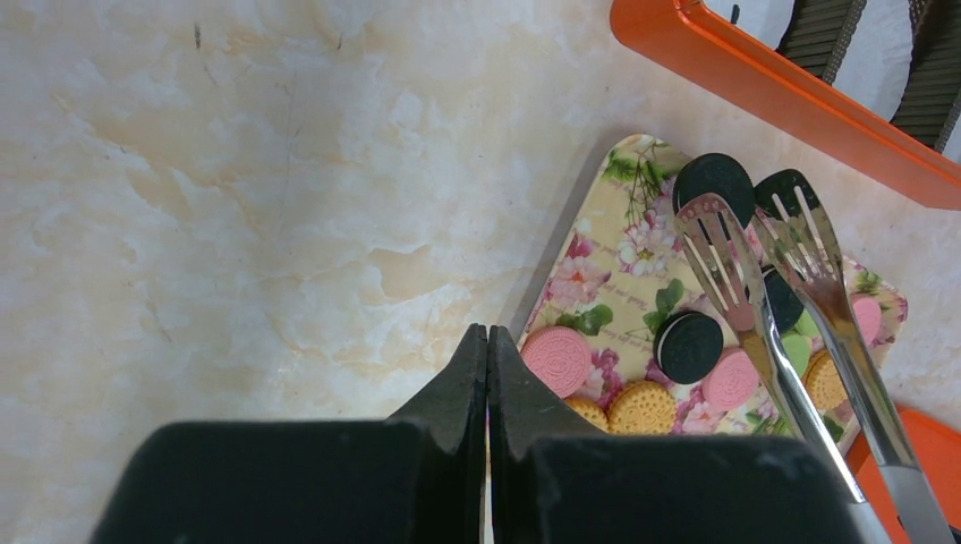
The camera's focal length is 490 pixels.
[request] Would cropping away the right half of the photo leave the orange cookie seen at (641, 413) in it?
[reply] No.
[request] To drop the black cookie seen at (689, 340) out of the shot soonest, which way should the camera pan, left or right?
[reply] Left.
